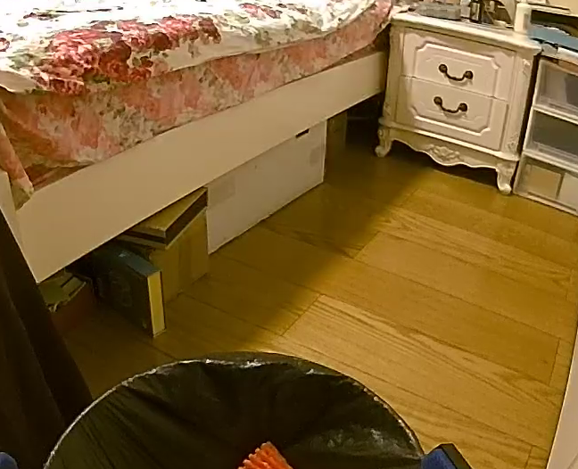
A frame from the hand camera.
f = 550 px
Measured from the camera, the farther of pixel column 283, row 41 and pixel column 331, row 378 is pixel column 283, row 41.
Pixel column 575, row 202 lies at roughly 1.78 m from the camera.
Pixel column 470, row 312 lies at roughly 1.28 m from the camera.
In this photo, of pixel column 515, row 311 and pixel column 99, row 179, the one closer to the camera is pixel column 99, row 179.
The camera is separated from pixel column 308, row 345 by 1.14 m.
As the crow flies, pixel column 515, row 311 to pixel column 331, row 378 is 1.03 m.
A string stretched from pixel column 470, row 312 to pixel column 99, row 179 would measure 0.89 m.
